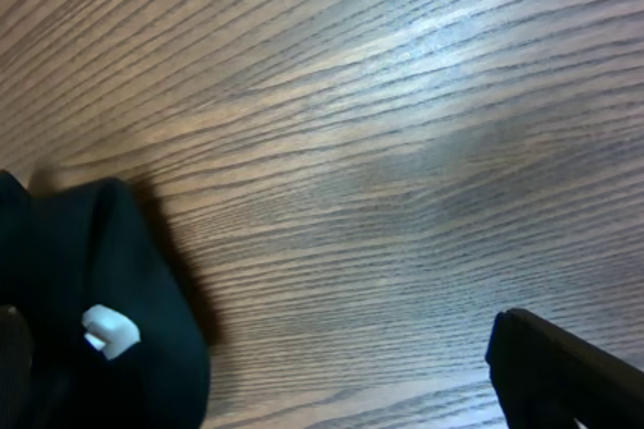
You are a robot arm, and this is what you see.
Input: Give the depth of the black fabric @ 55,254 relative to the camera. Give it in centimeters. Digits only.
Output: 27.6
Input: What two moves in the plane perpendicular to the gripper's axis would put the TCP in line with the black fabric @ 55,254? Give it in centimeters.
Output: 11.5 to the left, 9.5 down
